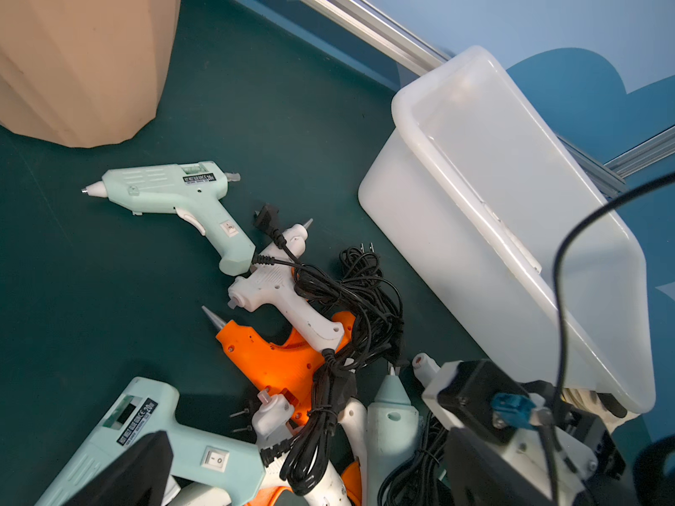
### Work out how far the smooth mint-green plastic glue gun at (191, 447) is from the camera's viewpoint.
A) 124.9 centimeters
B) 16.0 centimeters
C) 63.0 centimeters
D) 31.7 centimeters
B) 16.0 centimeters

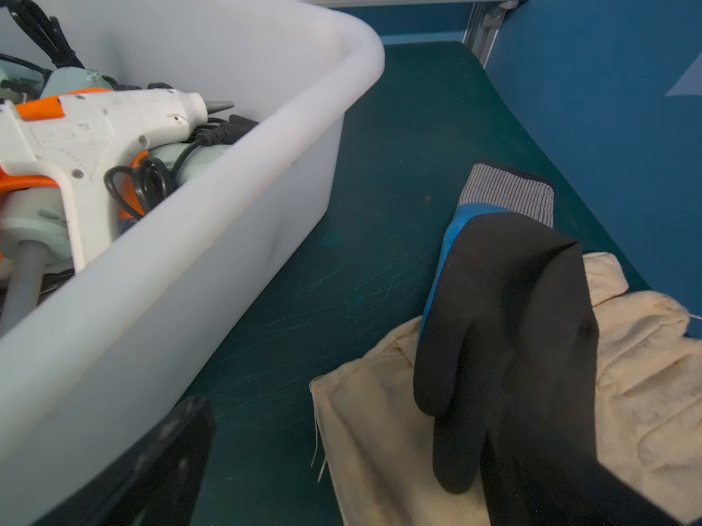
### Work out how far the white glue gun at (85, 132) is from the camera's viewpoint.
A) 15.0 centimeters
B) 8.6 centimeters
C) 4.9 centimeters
A) 15.0 centimeters

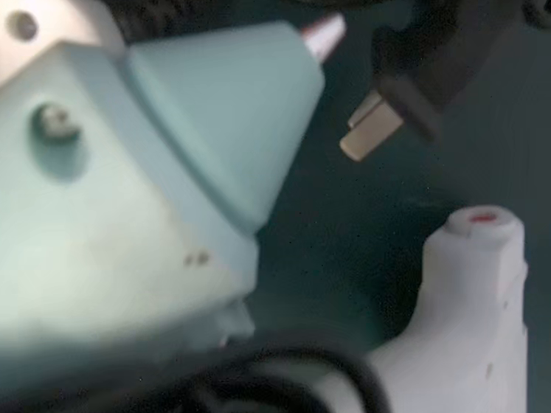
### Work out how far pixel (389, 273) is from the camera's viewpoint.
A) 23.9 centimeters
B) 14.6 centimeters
B) 14.6 centimeters

